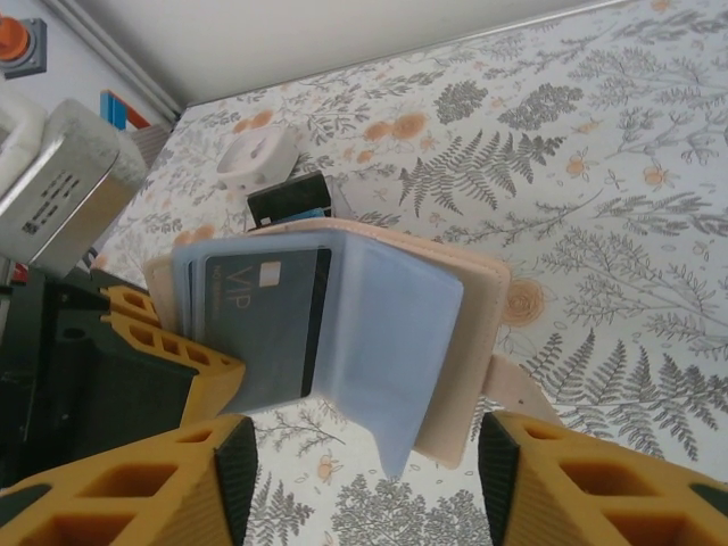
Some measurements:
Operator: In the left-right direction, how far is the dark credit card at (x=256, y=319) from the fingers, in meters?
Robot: Approximately 0.047 m to the left.
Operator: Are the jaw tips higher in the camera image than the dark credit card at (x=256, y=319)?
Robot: No.
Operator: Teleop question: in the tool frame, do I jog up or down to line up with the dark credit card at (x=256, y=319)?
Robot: The gripper should go down.
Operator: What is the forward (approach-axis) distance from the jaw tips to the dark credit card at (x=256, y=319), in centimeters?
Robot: Looks like 9.6 cm.
